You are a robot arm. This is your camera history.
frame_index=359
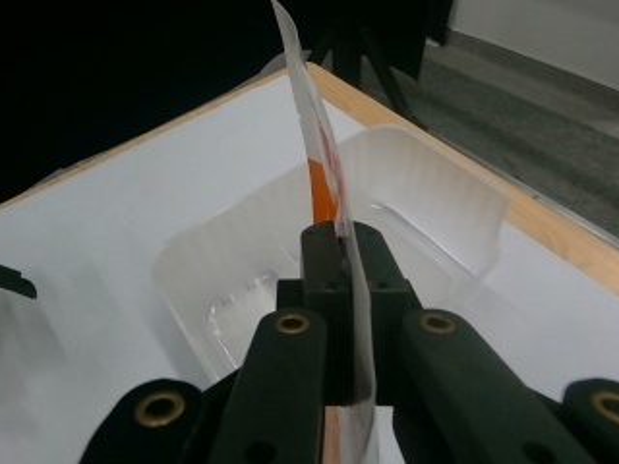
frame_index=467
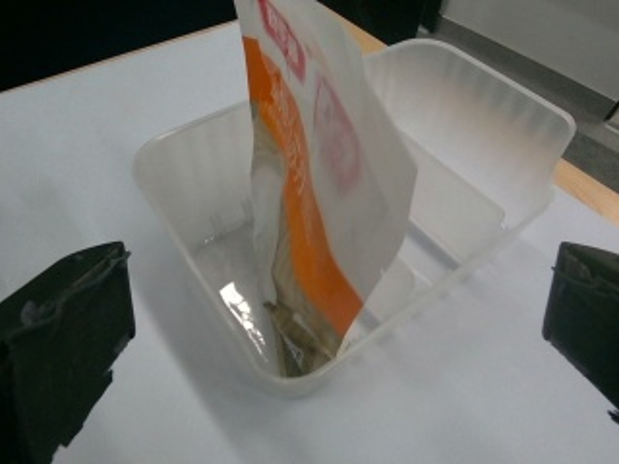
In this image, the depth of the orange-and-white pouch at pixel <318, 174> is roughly 14.1 cm.
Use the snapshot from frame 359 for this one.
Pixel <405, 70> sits 153.2 cm from the camera.
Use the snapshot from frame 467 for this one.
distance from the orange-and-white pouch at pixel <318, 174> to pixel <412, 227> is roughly 18.7 cm
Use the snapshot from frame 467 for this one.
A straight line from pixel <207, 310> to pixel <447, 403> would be 15.2 cm long.
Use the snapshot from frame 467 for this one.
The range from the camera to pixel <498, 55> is 163.8 cm.
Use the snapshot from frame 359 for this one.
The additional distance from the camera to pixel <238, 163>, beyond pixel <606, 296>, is 13.2 cm.
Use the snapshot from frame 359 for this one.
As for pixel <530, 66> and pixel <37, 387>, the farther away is pixel <530, 66>.
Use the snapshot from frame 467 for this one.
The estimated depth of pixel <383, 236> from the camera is 11.9 cm.
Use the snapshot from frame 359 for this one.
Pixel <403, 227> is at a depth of 39.5 cm.
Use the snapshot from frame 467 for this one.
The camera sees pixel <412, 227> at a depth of 31.2 cm.
